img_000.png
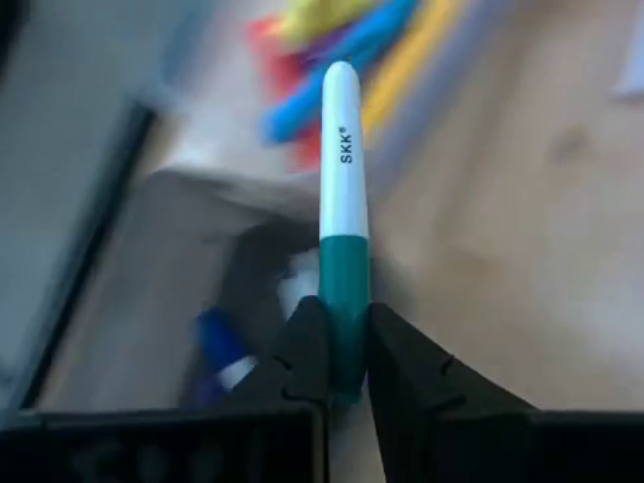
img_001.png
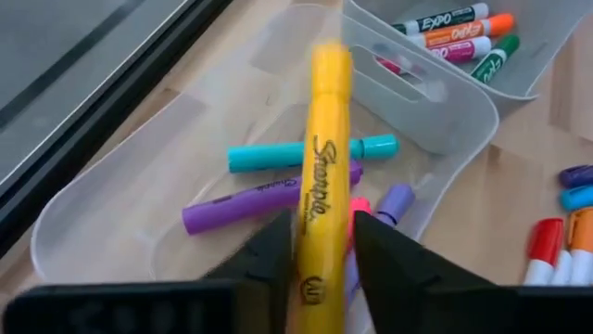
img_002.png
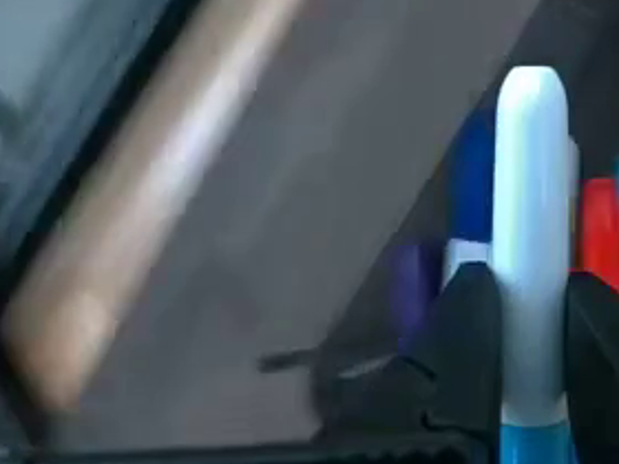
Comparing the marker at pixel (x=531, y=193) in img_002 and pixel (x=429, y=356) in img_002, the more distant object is the marker at pixel (x=531, y=193) in img_002.
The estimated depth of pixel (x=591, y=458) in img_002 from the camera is 3in.
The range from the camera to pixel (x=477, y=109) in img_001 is 7in.
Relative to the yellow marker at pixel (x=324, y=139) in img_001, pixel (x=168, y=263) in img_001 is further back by 3in.
